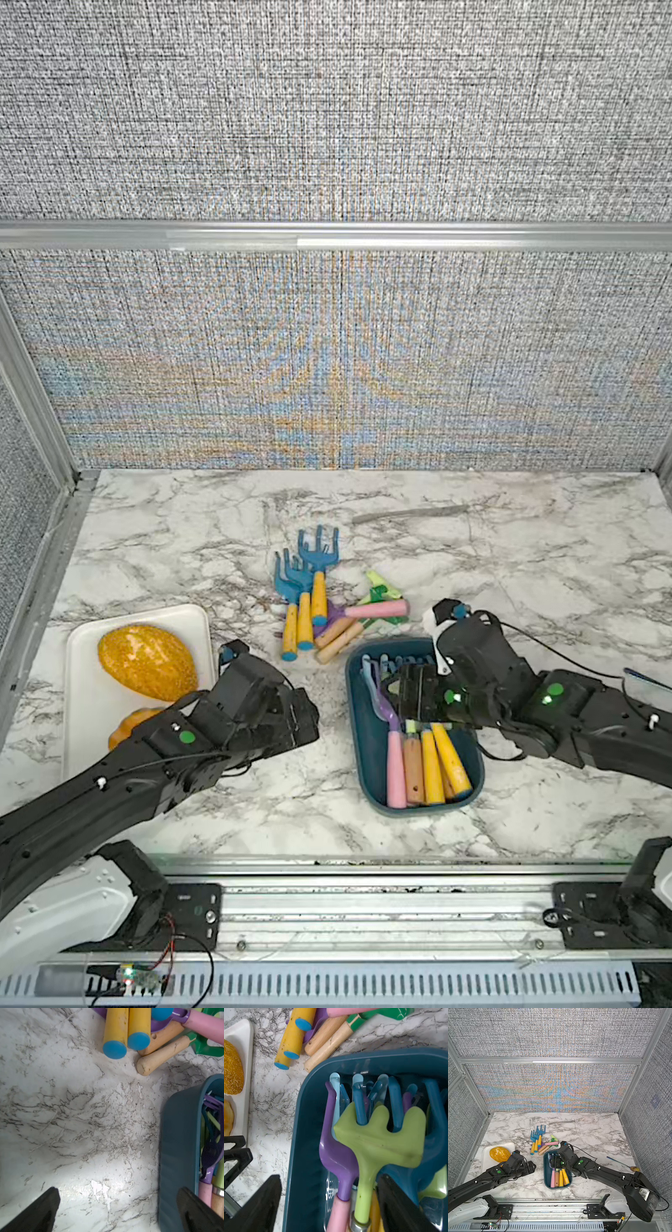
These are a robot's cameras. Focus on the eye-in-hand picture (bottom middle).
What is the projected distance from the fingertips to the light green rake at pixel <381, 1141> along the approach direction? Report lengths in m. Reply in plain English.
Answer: The approach-axis offset between the TCP and the light green rake at pixel <381, 1141> is 0.027 m.
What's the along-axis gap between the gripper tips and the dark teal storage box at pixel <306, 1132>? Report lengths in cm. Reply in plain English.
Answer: Depth-wise, along the approach, the dark teal storage box at pixel <306, 1132> lies in front of the fingers by 8.4 cm.
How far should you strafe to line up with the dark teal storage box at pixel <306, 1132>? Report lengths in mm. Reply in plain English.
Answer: The side-to-side move that centers the gripper on the dark teal storage box at pixel <306, 1132> is 29 mm to the left.
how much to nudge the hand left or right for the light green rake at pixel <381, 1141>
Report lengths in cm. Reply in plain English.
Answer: The arm's lateral step to align the jaws with the light green rake at pixel <381, 1141> is 4.0 cm to the right.
